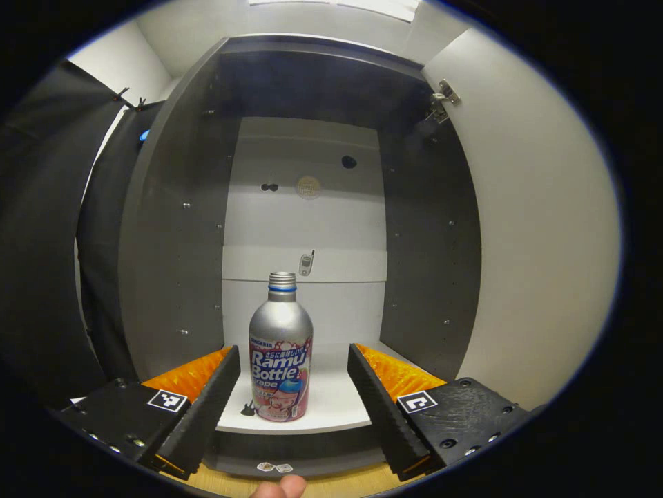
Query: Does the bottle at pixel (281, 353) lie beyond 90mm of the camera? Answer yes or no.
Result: Yes.
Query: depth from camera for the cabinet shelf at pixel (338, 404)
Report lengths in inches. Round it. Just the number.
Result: 8
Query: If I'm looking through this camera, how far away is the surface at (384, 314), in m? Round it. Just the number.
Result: 0.45
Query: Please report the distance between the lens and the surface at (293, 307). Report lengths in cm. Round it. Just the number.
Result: 17
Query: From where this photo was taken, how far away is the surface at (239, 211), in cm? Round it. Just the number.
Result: 39
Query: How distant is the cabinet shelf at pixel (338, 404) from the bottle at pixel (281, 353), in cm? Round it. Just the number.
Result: 14
